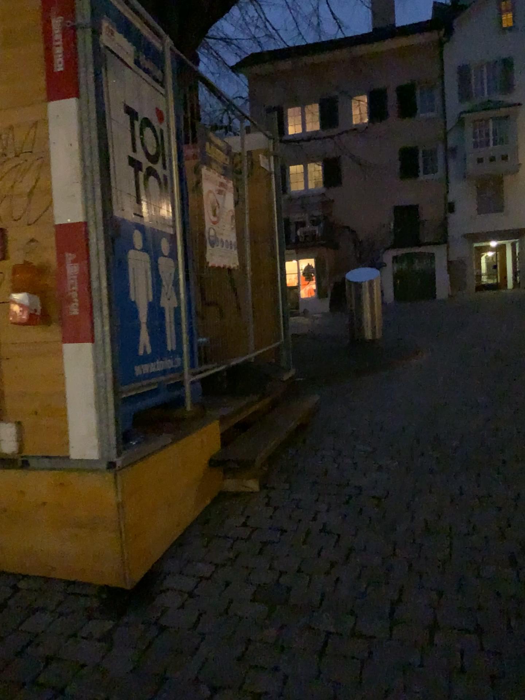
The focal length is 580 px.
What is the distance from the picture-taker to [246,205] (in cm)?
440

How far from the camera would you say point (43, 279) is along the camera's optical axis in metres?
2.55

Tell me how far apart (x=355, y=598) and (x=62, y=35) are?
2.59 m

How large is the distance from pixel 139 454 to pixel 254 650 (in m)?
0.95

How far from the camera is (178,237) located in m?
3.25

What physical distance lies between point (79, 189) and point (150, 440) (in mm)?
1201

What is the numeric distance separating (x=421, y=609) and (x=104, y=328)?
1.69 metres

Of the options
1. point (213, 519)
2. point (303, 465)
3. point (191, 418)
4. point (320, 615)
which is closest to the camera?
point (320, 615)

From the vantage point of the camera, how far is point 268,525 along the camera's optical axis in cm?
298

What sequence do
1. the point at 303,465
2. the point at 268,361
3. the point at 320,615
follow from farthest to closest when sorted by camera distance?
the point at 268,361, the point at 303,465, the point at 320,615

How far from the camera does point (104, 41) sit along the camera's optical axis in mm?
2672

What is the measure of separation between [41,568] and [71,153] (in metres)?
1.80

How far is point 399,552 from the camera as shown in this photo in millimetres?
2668

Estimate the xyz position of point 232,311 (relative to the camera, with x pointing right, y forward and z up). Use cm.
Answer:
(-21, 414, 22)

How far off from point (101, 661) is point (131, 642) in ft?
0.42

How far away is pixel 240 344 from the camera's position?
4.30m

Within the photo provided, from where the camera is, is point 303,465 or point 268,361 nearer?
point 303,465

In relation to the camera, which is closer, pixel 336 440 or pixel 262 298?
pixel 336 440

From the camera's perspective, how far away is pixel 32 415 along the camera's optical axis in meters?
2.57

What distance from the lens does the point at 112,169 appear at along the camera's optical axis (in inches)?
104

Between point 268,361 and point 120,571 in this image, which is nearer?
point 120,571

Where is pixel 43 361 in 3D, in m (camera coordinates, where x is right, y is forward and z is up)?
(-0.95, 2.53, -0.08)

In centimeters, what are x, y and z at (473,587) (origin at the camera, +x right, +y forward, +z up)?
(87, 237, -100)
